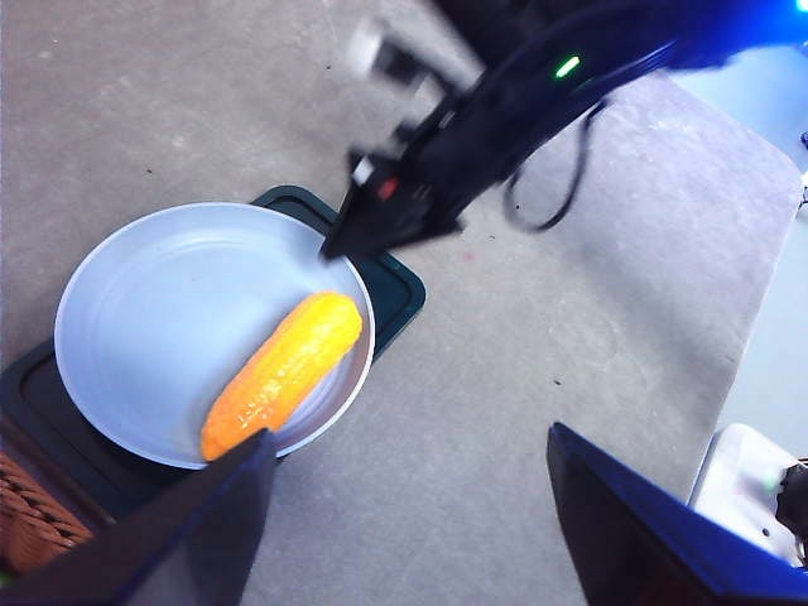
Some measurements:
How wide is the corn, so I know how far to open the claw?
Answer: about 0.043 m
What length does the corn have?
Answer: about 0.135 m
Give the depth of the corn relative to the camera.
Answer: about 0.357 m
